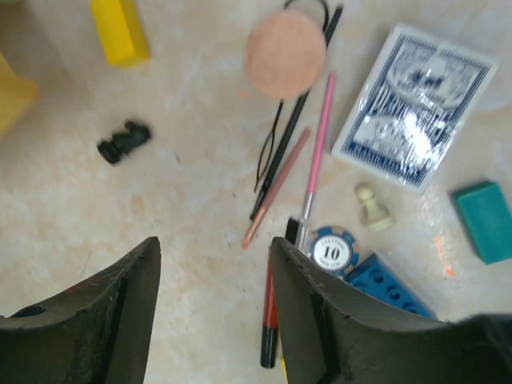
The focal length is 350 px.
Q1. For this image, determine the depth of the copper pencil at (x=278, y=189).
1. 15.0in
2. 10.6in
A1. 2

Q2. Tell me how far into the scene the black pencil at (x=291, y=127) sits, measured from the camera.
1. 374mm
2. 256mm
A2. 2

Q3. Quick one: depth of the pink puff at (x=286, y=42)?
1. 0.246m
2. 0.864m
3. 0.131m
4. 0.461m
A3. 1

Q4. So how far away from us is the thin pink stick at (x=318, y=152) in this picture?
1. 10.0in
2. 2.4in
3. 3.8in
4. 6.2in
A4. 1

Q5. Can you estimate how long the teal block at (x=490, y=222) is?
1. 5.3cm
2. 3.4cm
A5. 1

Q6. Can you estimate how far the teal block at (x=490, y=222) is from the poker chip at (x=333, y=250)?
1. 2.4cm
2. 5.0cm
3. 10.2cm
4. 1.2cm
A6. 3

